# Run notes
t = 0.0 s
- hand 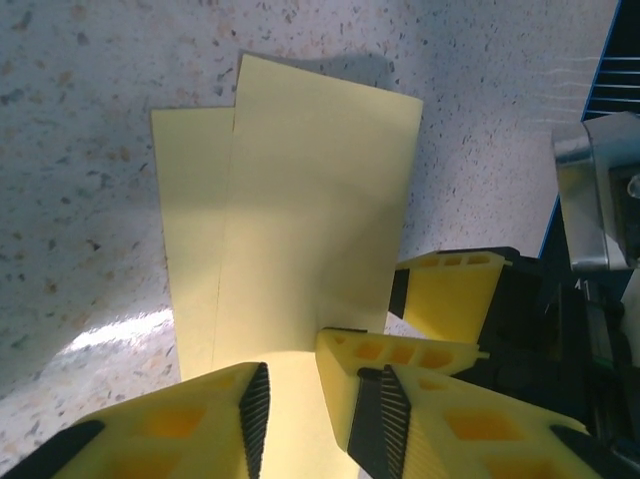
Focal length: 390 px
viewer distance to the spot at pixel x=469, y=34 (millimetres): 202
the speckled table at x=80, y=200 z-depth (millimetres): 85
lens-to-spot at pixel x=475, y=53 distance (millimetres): 214
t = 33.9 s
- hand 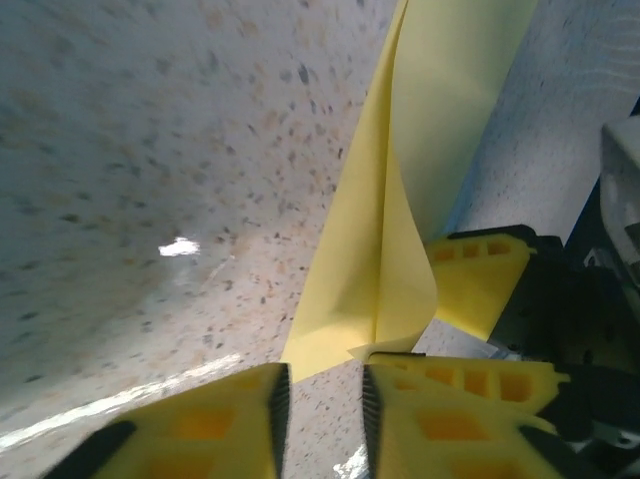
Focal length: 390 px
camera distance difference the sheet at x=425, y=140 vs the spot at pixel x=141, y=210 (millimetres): 73
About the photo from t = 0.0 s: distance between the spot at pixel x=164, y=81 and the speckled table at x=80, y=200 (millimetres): 33
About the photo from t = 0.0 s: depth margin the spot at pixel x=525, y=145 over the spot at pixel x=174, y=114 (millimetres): 250
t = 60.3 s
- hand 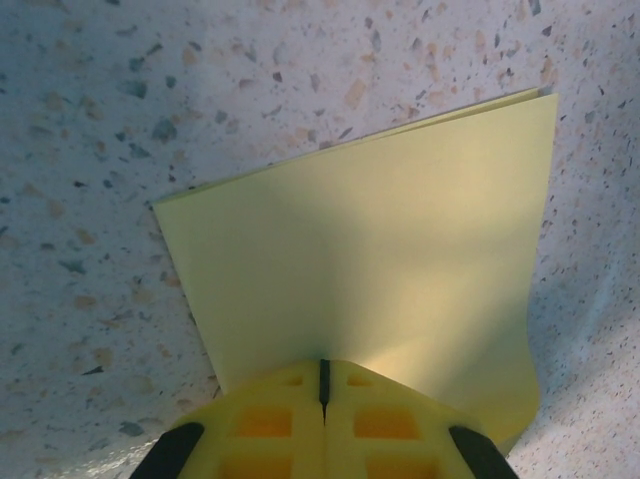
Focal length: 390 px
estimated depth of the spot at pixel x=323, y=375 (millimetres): 80
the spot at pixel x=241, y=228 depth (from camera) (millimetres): 72
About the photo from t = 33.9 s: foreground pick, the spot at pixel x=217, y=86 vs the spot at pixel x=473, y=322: spot at pixel x=217, y=86
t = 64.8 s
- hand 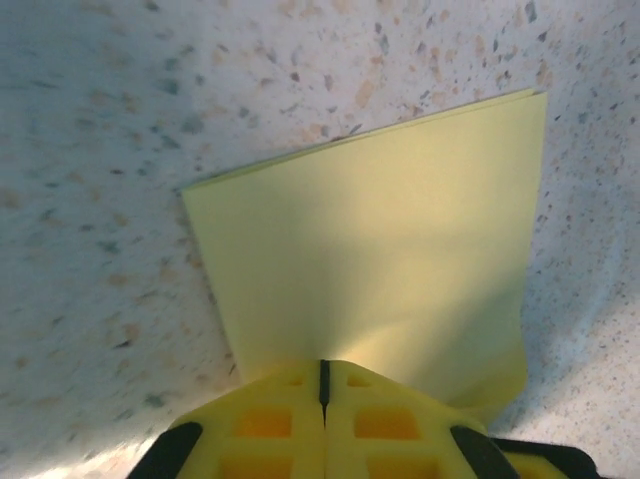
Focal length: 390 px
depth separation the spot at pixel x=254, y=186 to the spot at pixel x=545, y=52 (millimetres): 22
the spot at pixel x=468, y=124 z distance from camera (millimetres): 95
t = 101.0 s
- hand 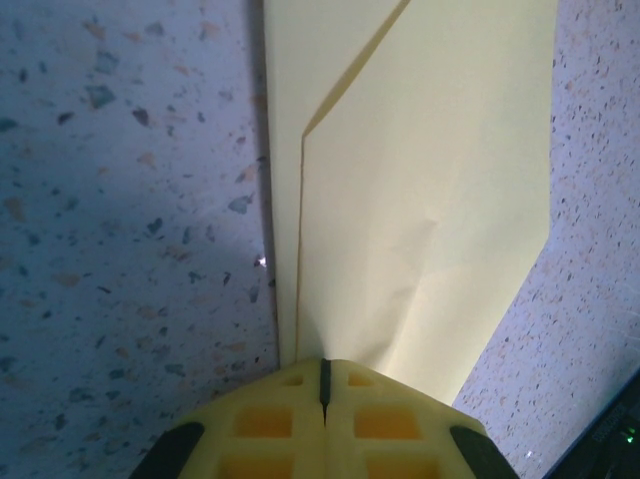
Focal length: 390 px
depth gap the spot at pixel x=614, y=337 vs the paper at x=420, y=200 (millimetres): 147
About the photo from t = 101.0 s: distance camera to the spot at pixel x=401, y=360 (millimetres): 113
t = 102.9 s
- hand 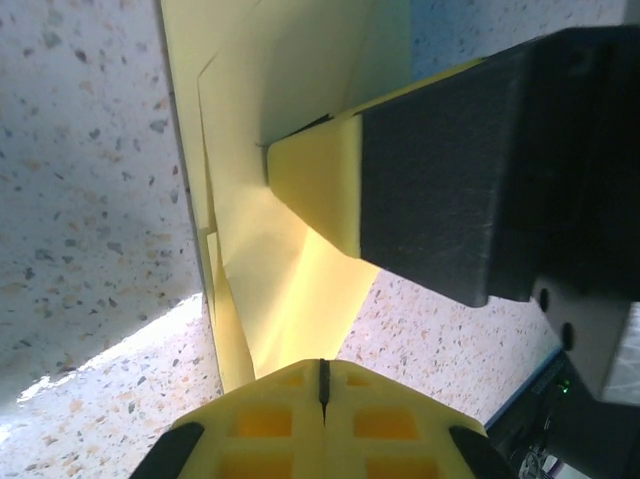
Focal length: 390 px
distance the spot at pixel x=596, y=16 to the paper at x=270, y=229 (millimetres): 258
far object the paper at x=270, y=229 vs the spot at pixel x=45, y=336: paper at x=270, y=229
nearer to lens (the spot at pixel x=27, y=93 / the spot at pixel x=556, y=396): spot at pixel x=27, y=93
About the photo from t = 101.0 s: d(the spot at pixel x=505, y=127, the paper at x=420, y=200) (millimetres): 38
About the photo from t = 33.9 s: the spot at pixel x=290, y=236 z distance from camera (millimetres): 122
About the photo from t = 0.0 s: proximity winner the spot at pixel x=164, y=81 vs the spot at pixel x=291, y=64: spot at pixel x=164, y=81
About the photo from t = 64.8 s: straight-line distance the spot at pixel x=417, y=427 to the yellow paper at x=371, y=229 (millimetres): 44
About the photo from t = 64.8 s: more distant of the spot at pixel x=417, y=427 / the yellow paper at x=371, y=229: yellow paper at x=371, y=229
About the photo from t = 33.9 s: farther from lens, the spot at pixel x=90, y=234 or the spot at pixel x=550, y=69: spot at pixel x=550, y=69
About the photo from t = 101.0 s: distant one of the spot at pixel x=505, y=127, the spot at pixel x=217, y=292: spot at pixel x=505, y=127
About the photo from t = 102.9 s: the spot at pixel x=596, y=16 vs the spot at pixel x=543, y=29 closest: spot at pixel x=543, y=29
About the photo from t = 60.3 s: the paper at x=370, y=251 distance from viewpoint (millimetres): 88
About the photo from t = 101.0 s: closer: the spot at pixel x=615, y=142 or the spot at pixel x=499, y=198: spot at pixel x=499, y=198
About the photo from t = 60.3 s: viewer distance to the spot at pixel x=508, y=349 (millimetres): 132
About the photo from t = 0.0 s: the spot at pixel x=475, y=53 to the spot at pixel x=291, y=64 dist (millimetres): 143
